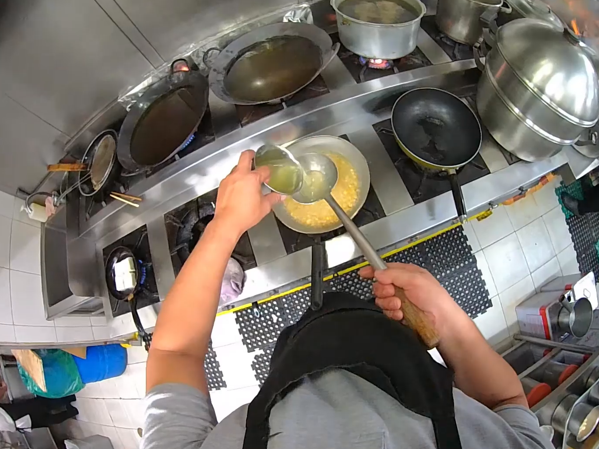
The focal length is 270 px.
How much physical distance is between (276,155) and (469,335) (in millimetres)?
520

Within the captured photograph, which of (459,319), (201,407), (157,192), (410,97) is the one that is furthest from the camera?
(157,192)

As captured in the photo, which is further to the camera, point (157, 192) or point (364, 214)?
point (157, 192)

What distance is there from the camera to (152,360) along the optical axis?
32.0 centimetres

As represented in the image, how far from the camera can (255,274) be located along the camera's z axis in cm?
79.6

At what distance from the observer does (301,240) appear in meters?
0.77

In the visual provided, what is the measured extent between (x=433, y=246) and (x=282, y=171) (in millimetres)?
1217

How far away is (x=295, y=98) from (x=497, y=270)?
153.8cm

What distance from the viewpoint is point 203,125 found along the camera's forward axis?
83.7 cm

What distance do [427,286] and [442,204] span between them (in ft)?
1.67

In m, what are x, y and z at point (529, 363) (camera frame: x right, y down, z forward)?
(1.382, 0.832, 1.004)

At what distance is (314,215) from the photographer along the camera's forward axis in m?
0.74

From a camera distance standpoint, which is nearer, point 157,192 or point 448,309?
point 448,309

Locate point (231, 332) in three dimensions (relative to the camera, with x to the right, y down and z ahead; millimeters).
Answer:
(-431, 674, 1563)

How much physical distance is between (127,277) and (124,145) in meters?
0.49

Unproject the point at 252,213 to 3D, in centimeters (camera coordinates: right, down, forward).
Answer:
(-8.1, -1.8, 46.3)

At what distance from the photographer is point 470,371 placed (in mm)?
312

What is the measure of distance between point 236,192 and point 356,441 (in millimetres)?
402

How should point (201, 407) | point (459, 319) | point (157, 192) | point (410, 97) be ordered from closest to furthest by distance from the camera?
point (201, 407), point (459, 319), point (410, 97), point (157, 192)

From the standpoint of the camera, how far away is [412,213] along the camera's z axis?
785 mm

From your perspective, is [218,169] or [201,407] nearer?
[201,407]

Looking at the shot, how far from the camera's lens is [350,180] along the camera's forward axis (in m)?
0.74

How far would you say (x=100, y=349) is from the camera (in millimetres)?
1412
